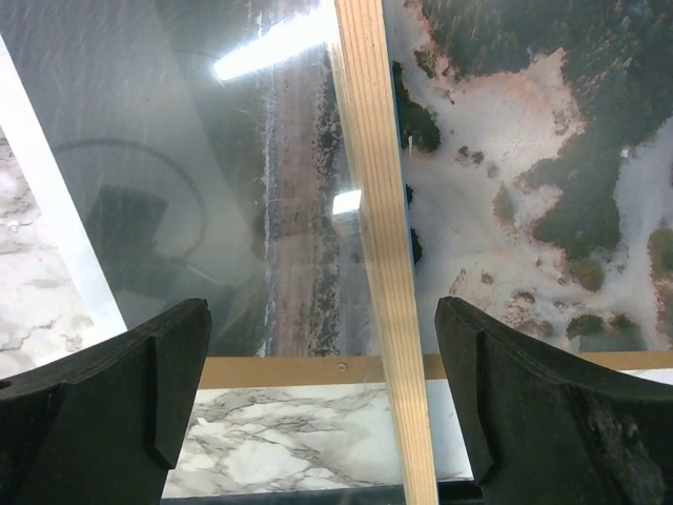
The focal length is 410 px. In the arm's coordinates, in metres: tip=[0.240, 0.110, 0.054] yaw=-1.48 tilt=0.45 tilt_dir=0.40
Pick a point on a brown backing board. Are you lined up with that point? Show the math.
Brown backing board: at (284, 369)
Spot straight below the gripper: (337, 263)
Offset right in the picture ≈ -0.028 m
Offset up in the picture ≈ -0.064 m
Picture right, in the arm's axes = (cos(yaw), sin(yaw)) = (cos(-1.48), sin(-1.48)) = (0.091, -0.996)
Picture up, in the arm's axes = (-sin(yaw), cos(yaw)) = (0.996, 0.091)
Move = offset right * picture right + offset up * picture up = -0.028 * (0.091, -0.996) + (-0.064) * (0.996, 0.091) = (-0.066, 0.022) m
Goal = tip + move = (0.240, 0.110) + (-0.066, 0.022) = (0.174, 0.132) m
Distance to move = sqrt((-0.066)^2 + 0.022^2) = 0.070 m
Lined up (within 0.02 m)? 0.070 >= 0.02, so no
